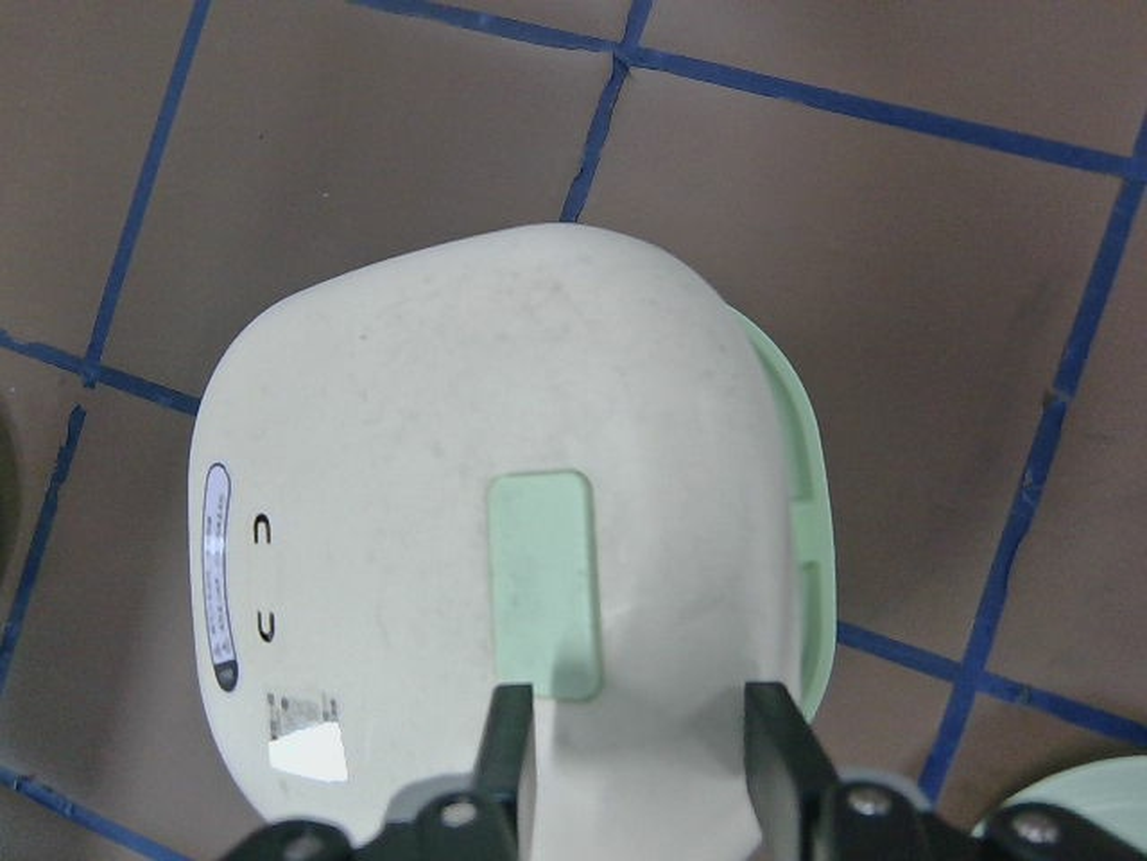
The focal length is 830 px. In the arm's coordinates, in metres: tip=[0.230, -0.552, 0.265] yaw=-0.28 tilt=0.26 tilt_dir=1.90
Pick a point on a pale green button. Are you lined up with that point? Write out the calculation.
Pale green button: pixel (543, 565)
Spot straight below the gripper: (642, 718)
Offset right in the image ≈ -0.020 m
Offset up in the image ≈ 0.031 m
Image right, in the arm's axes = (cos(yaw), sin(yaw)) = (cos(-0.28), sin(-0.28)) = (0.961, -0.276)
Image up, in the arm's axes = (-sin(yaw), cos(yaw)) = (0.276, 0.961)
Move = offset right * image right + offset up * image up = -0.020 * (0.961, -0.276) + 0.031 * (0.276, 0.961) = (-0.011, 0.035) m
Target = tip + move = (0.230, -0.552) + (-0.011, 0.035) = (0.219, -0.517) m
Length of the move = sqrt((-0.011)^2 + 0.035^2) = 0.037 m
Lined up (within 0.02 m)? 0.037 >= 0.02, so no
